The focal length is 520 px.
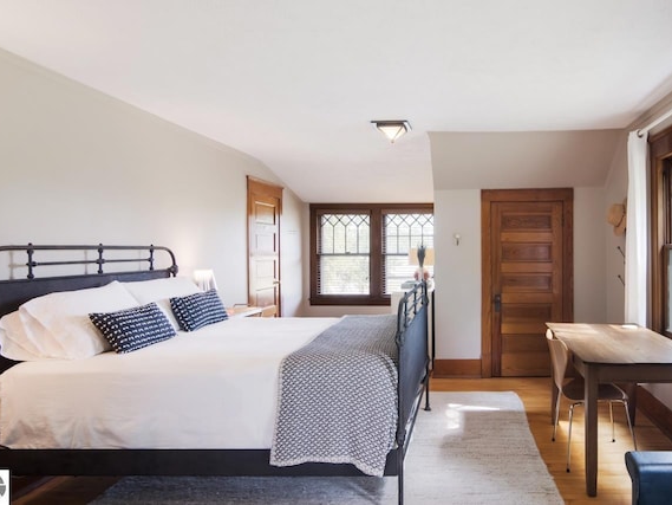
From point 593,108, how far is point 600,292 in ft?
6.96

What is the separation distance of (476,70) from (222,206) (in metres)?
2.96

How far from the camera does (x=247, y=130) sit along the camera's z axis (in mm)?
4540

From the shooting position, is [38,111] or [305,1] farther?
[38,111]

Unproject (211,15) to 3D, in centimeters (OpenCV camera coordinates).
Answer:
(-55, -106, 232)

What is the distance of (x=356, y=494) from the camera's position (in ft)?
9.20

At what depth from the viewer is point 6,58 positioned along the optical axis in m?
2.80

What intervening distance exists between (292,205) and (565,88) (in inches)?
174

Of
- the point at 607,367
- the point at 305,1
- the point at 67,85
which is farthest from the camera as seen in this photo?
the point at 67,85

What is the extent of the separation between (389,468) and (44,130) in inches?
106

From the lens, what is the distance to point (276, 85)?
329cm

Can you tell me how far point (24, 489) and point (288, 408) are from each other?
5.53 feet

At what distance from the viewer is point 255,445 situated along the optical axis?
244 centimetres

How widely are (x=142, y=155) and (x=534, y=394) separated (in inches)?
153

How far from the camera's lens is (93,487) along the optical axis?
2966 mm

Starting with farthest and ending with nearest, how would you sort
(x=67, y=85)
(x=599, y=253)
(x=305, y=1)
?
(x=599, y=253)
(x=67, y=85)
(x=305, y=1)

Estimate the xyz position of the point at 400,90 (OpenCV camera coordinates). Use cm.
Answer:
(43, -106, 336)

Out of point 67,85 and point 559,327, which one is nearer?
point 67,85

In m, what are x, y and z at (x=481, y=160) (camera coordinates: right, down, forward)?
(1.39, -0.88, 4.90)

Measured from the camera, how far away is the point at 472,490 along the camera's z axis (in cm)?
281

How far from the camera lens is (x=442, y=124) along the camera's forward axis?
14.2 ft

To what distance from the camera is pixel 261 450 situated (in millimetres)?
2447

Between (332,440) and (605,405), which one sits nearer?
(332,440)
